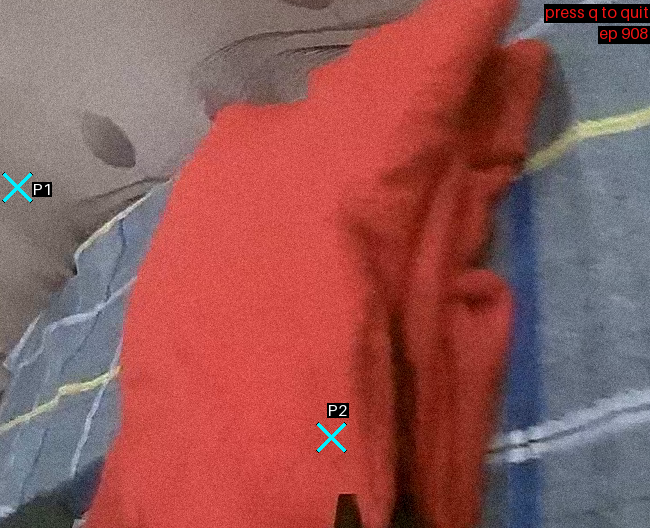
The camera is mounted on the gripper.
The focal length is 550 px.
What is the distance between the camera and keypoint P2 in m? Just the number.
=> 0.13
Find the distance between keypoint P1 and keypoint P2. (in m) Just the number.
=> 0.60
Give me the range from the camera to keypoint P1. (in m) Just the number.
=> 0.58
